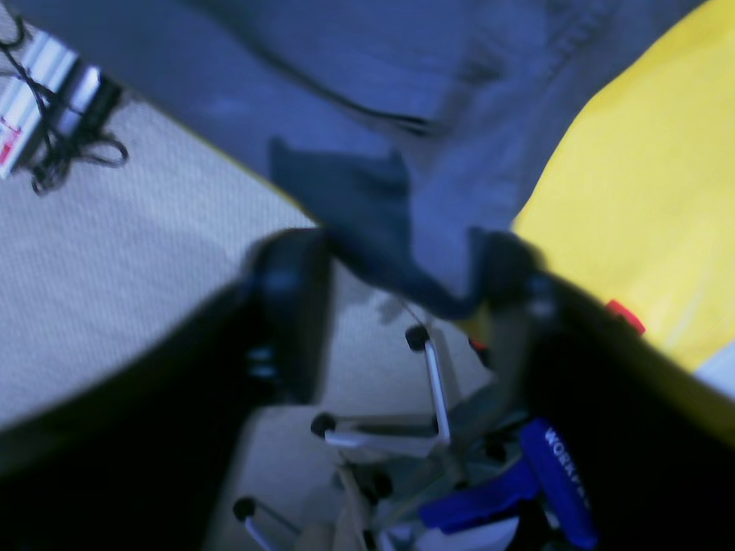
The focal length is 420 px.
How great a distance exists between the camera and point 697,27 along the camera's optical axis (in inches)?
5.75

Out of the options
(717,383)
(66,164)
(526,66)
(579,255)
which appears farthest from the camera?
(66,164)

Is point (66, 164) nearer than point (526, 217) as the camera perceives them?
No

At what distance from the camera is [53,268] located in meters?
0.911

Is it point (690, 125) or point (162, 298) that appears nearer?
point (690, 125)

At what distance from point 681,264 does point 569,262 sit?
67 millimetres

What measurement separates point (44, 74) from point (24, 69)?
2.8 cm

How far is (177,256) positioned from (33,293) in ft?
0.998

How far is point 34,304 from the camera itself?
94.4cm

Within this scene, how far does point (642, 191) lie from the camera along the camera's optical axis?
7.03 inches

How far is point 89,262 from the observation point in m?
0.913

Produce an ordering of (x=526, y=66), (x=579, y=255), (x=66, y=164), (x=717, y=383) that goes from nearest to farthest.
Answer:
(x=526, y=66), (x=579, y=255), (x=717, y=383), (x=66, y=164)

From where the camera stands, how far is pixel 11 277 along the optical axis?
912mm

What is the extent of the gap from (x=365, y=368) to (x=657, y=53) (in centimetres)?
102.5

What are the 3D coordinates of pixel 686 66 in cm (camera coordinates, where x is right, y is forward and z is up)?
(12.5, 15.3, 8.2)

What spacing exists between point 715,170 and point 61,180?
991 mm

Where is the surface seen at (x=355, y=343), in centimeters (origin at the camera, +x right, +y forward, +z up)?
(-2.7, 107.0, -17.2)

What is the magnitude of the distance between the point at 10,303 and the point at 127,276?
246 mm

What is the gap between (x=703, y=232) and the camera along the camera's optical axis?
0.195 m

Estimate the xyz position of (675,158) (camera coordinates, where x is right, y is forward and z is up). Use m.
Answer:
(0.135, 0.172, 0.051)

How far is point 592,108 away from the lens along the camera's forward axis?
0.157 metres

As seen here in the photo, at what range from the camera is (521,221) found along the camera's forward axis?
7.03 inches

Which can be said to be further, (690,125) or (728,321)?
(728,321)
